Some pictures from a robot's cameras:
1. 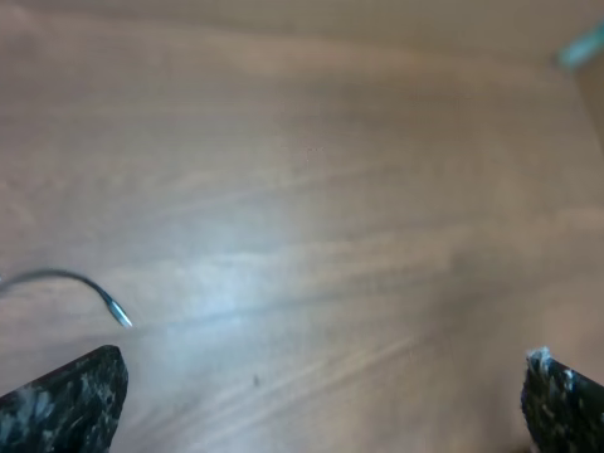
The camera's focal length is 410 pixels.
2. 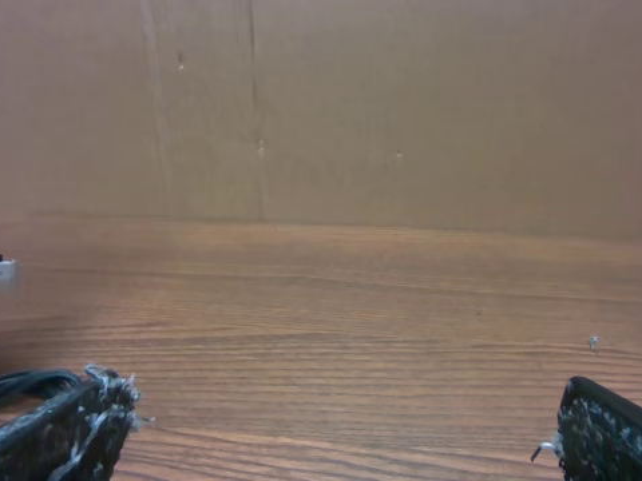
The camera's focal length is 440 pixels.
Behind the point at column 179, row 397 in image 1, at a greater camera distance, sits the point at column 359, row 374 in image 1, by 3.1 inches.
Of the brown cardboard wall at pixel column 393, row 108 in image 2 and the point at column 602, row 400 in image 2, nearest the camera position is the point at column 602, row 400 in image 2.
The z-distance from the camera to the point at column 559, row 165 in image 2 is 22.2 inches.
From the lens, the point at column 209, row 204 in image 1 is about 22.2 inches away.
